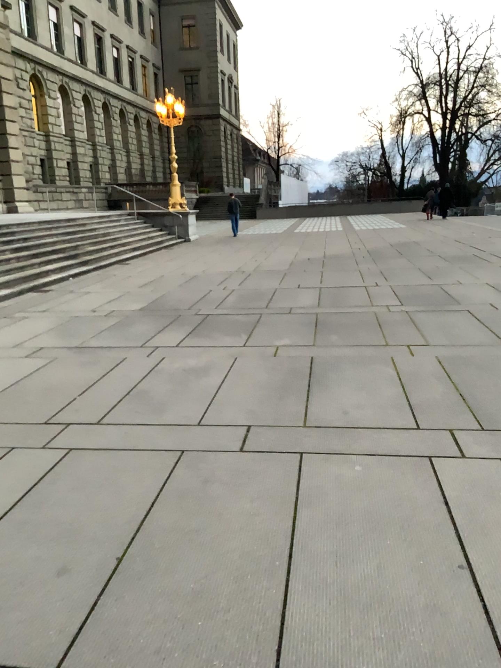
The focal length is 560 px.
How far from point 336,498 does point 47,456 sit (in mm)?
1831

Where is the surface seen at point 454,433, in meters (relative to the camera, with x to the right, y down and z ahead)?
(1.30, 0.68, 3.55)

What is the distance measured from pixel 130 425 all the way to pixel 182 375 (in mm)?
1113

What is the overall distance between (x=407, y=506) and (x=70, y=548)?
1.62 m

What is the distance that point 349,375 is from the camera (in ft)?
15.7

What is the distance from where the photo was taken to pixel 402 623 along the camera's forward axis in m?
2.01

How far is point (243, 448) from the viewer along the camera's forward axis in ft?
11.5

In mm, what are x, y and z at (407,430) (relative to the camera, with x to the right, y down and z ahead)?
(1027, 677, 3631)

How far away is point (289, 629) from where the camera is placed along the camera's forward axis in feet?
6.61

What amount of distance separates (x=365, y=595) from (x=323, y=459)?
46.1 inches

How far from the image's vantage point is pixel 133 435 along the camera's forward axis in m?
3.75

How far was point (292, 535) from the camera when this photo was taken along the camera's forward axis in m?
2.56

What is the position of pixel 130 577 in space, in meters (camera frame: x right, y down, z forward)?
(-0.50, 1.05, 2.33)

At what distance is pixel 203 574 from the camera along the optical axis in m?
2.32

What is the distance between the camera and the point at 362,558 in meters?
2.38

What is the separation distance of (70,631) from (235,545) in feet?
2.50

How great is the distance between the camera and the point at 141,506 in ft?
9.43
